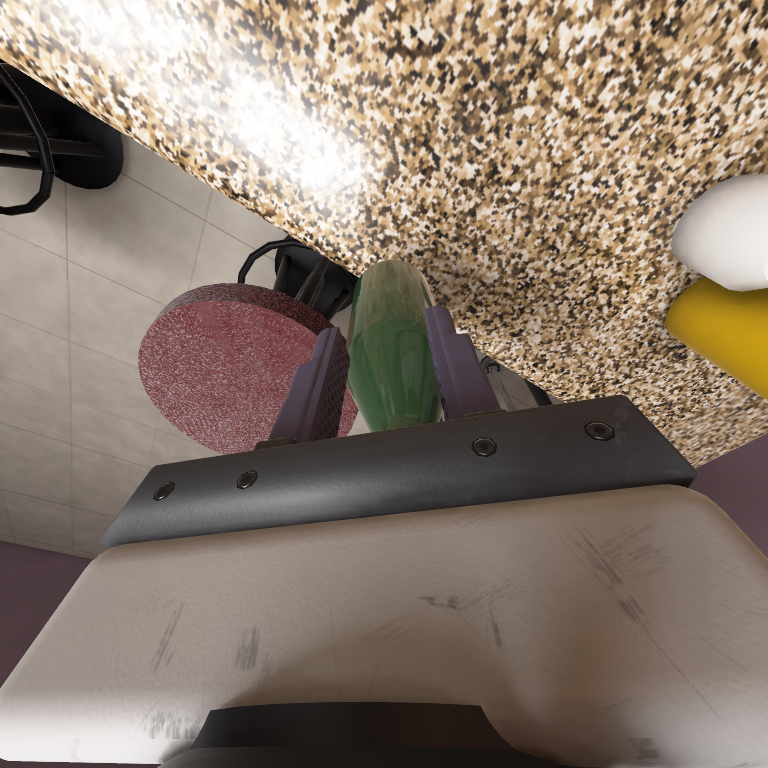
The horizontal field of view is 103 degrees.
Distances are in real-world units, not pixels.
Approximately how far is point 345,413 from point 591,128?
56.2 cm

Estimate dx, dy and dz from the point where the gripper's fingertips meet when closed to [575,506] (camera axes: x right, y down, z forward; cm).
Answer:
(2.8, 4.3, -10.4)

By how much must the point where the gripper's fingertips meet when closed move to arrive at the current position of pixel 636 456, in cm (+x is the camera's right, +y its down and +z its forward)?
(4.1, 3.6, -10.0)

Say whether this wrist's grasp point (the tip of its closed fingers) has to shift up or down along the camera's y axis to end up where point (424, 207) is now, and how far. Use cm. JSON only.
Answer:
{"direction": "up", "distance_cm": 14.5}

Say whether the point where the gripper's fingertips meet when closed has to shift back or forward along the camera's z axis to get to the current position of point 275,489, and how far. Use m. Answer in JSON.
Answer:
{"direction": "back", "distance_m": 0.088}

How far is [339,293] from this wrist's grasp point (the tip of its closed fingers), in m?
1.210

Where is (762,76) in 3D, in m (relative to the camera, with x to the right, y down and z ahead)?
(0.293, -0.238, 0.235)

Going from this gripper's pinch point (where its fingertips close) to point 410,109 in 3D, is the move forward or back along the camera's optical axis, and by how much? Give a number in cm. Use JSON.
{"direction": "forward", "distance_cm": 9.8}

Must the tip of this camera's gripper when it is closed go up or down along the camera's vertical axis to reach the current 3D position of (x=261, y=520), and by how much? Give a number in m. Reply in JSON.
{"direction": "down", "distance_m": 0.050}

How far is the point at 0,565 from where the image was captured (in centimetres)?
270.8

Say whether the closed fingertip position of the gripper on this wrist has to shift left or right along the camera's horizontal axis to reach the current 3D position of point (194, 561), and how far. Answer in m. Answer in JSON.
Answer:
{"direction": "left", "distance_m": 0.034}

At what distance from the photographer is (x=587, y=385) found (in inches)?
16.72

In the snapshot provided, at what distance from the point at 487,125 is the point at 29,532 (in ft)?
14.228

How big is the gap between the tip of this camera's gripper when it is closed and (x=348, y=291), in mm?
1188

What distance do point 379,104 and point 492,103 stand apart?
0.091m

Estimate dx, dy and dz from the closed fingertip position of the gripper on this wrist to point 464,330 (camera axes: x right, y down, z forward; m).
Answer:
(0.098, -0.041, 0.223)

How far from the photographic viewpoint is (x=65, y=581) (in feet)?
9.346

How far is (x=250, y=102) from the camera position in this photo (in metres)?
0.247

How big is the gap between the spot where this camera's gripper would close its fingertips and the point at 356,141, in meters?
0.216

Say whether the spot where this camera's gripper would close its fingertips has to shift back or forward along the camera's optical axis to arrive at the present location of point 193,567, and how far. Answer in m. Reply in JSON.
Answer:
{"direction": "back", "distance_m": 0.098}
